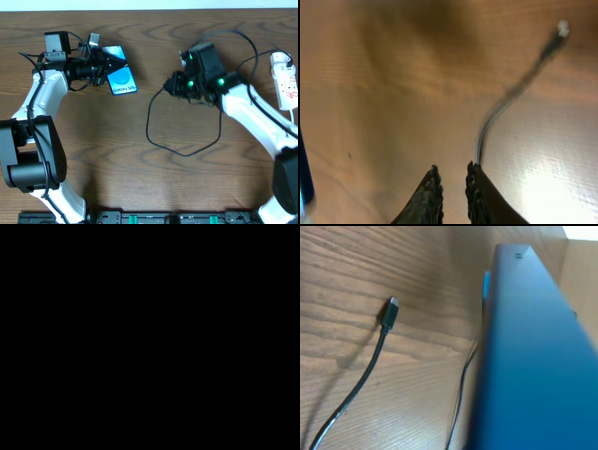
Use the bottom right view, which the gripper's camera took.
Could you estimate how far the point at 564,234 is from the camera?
approximately 88.1 cm
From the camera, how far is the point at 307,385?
approximately 22.9 cm
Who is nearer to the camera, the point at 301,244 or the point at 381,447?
the point at 301,244
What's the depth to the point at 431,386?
approximately 37.2 cm
